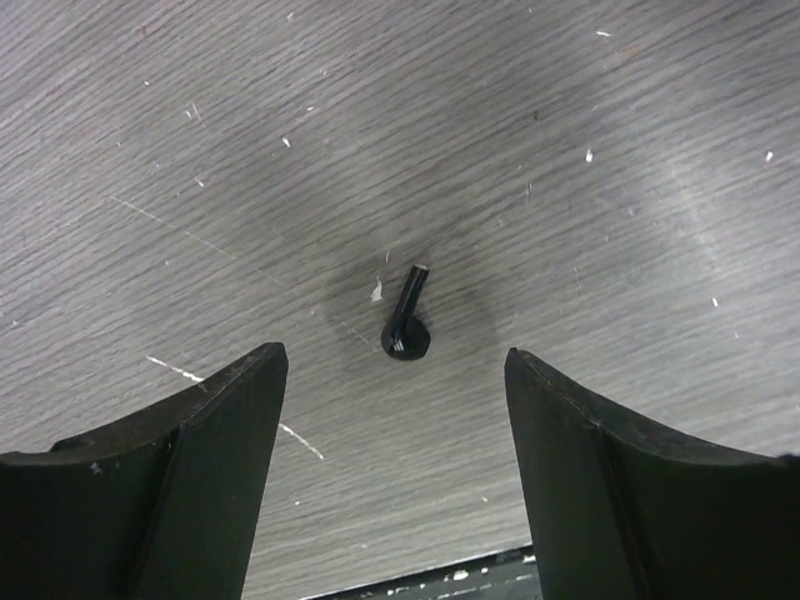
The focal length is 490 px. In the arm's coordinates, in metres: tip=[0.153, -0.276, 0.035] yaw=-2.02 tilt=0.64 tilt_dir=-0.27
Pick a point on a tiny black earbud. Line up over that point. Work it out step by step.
Tiny black earbud: pixel (404, 336)
Going straight down, the gripper lands at: (399, 341)
Error right in the picture ≈ 0.001 m
Error up in the picture ≈ 0.002 m
Picture right, in the arm's axes = (cos(yaw), sin(yaw)) = (cos(-2.02), sin(-2.02)) = (-0.434, -0.901)
Picture up, in the arm's axes = (-sin(yaw), cos(yaw)) = (0.901, -0.434)
Move = error right × picture right + error up × picture up = 0.001 × (-0.434, -0.901) + 0.002 × (0.901, -0.434) = (0.001, -0.002) m
New position = tip + move = (0.153, -0.276) + (0.001, -0.002) = (0.154, -0.278) m
Distance to move = √(0.001² + (-0.002)²) = 0.002 m
Lined up already (within 0.02 m)? 0.002 < 0.02, so yes
